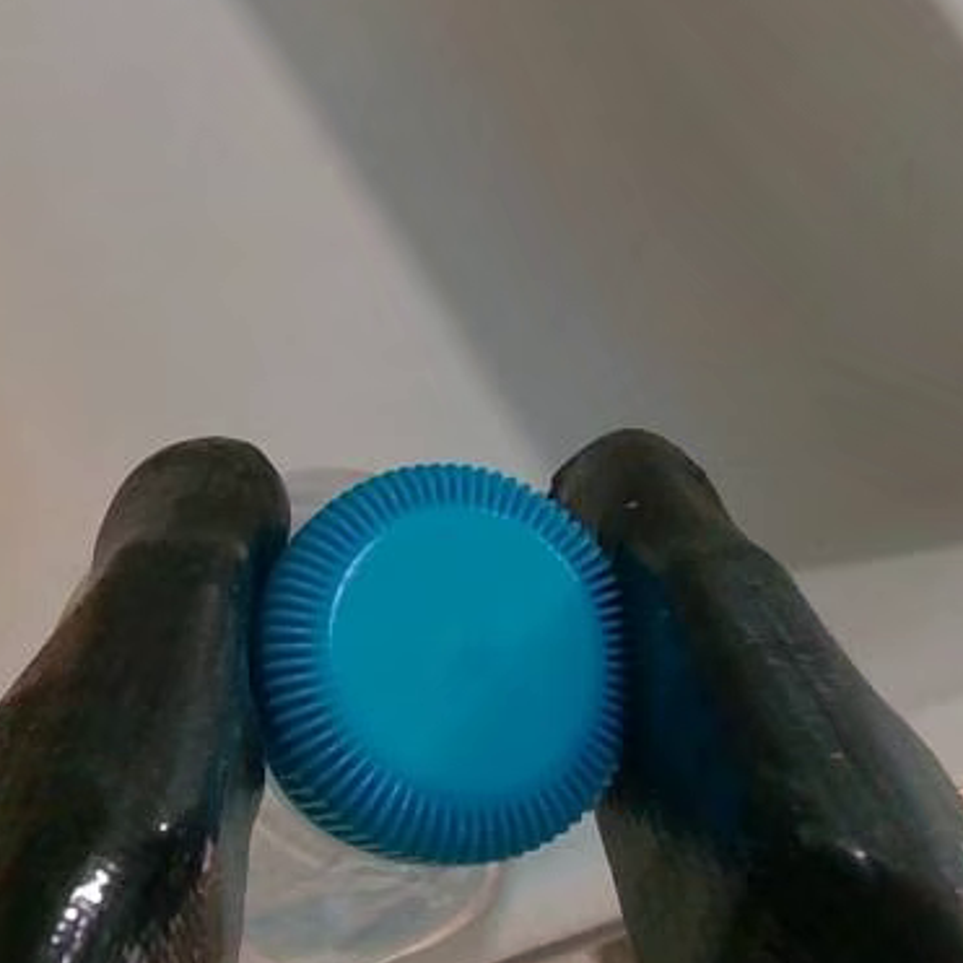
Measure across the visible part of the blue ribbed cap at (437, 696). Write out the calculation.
True span ≈ 2.9 cm
Endpoints: (437, 465), (437, 860)
Apparent span = 860 − 465 = 395 px
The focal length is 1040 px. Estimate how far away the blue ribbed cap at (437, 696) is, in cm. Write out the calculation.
Distance from the camera = focal length × true span ÷ apparent span = 1040 × 2.9 ÷ 395 = 7.6 cm
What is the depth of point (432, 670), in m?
0.076
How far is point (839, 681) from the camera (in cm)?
6.5
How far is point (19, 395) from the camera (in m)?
0.277
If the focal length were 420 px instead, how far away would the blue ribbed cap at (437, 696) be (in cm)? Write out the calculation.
Distance from the camera = focal length × true span ÷ apparent span = 420 × 2.9 ÷ 395 = 3.1 cm
